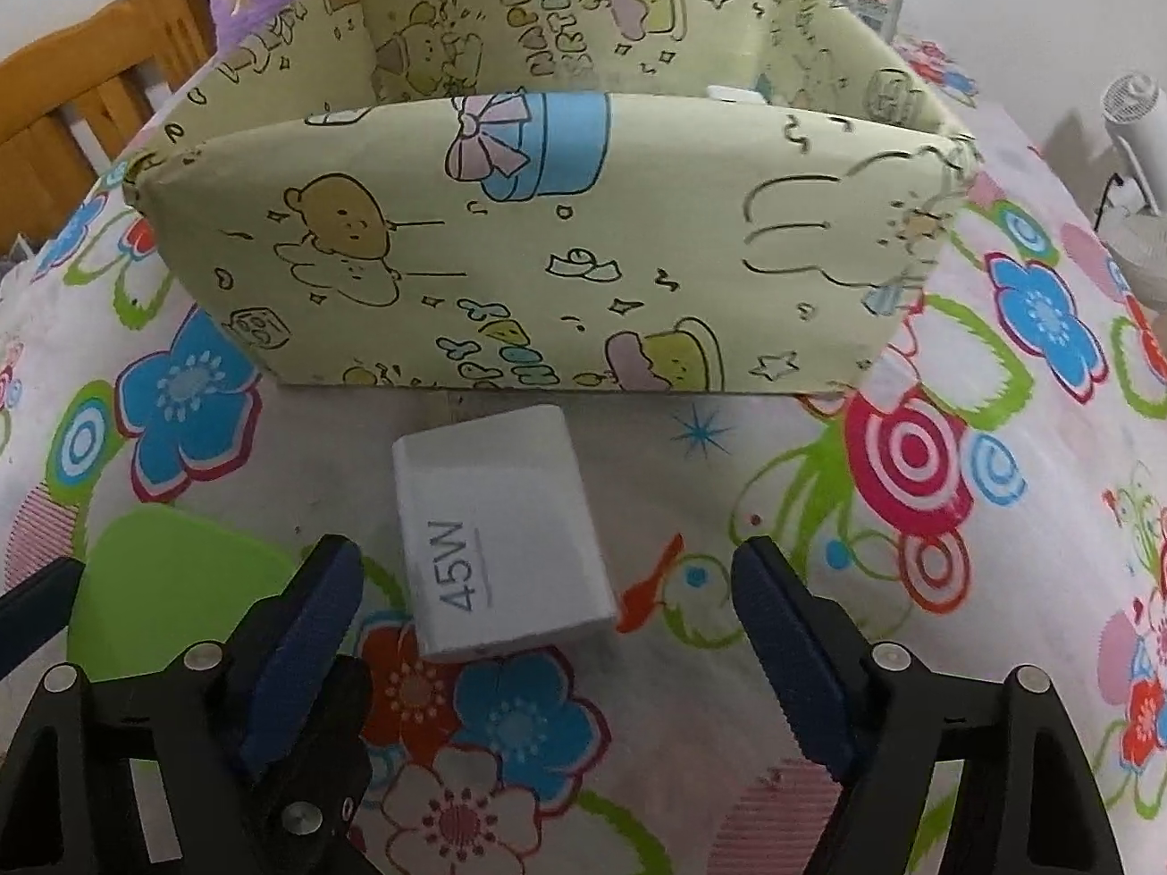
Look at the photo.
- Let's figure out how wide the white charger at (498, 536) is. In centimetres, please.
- Around 4.4 centimetres across.
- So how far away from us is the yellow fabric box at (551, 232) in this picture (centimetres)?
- The camera is 10.6 centimetres from the yellow fabric box at (551, 232).
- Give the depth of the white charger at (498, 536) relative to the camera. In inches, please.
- The white charger at (498, 536) sits about 4.8 inches away.
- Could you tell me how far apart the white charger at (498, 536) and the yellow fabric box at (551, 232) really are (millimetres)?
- 68 millimetres
